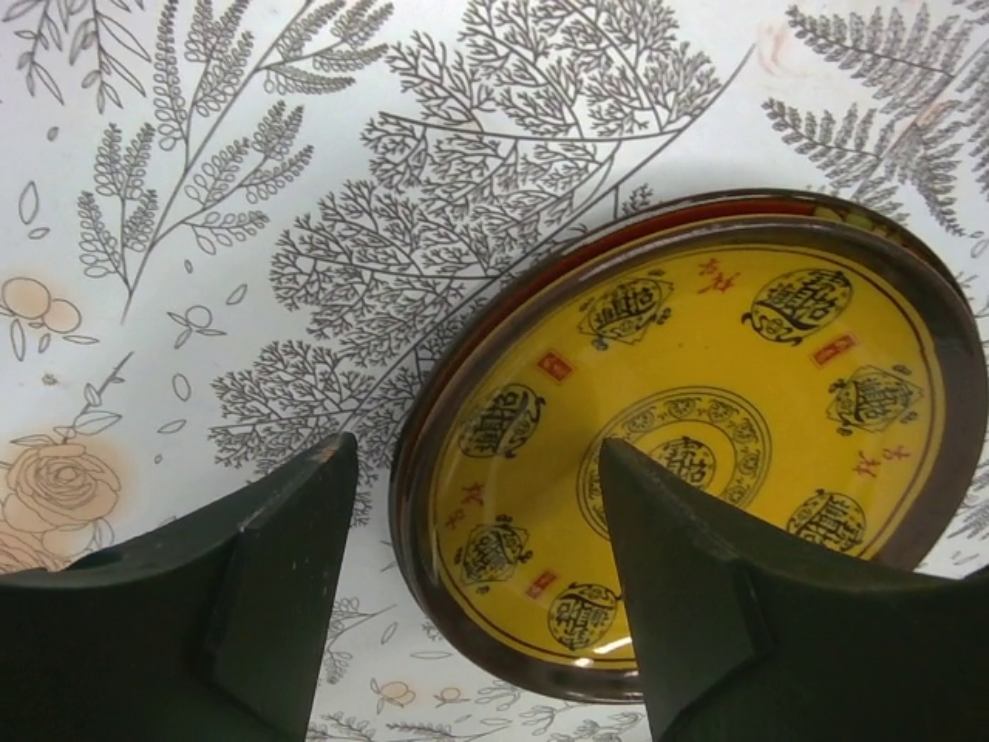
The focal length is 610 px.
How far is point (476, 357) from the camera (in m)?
0.131
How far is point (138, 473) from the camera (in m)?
0.160
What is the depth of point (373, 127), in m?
0.127
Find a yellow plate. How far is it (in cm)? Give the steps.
Position in the image: (788, 362)
Edge pixels: (406, 571), (962, 304)
Apparent size = sqrt((962 - 406)^2 + (571 - 304)^2) = 617 px
Real size ≈ 14.9 cm
Depth = focal length * real size / apparent size = 610 * 14.9 / 617 = 14.7 cm
